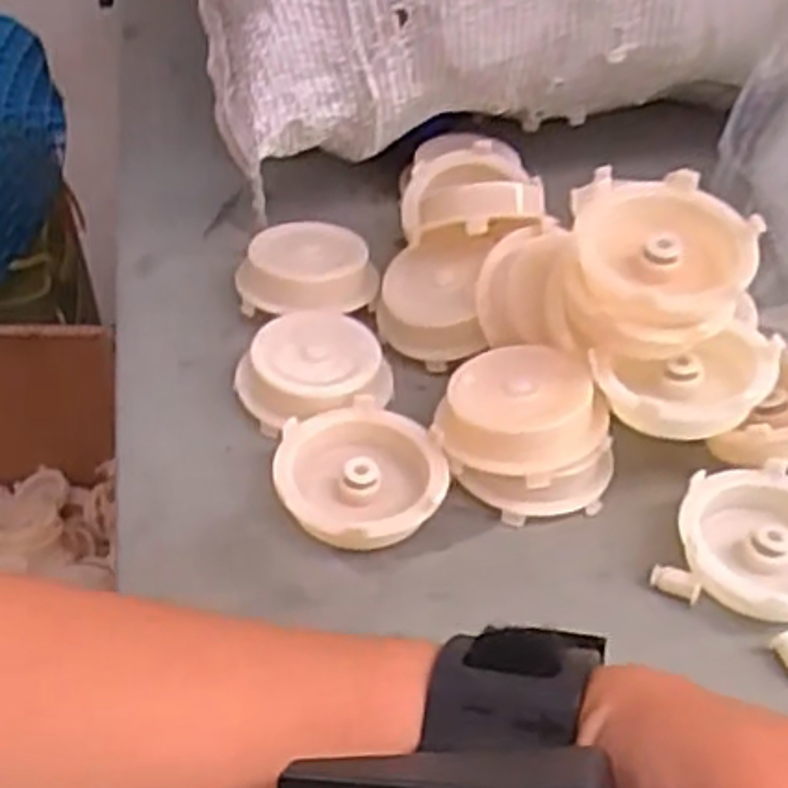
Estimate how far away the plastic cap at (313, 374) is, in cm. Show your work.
Edges: (235, 387), (381, 345)
Real size ≈ 5.8 cm
Size in pixels = √((381 − 235)² + (387 − 345)²) = 152 px
Focal length ≈ 1050 px
Depth = focal length × real size ÷ size in pixels = 1050 × 5.8 ÷ 152 = 40.1 cm
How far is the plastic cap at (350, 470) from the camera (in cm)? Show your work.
Edges: (271, 478), (450, 478)
Real size ≈ 6.3 cm
Size in pixels = 450 − 271 = 179 px
Depth = focal length × real size ÷ size in pixels = 1050 × 6.3 ÷ 179 = 37.0 cm
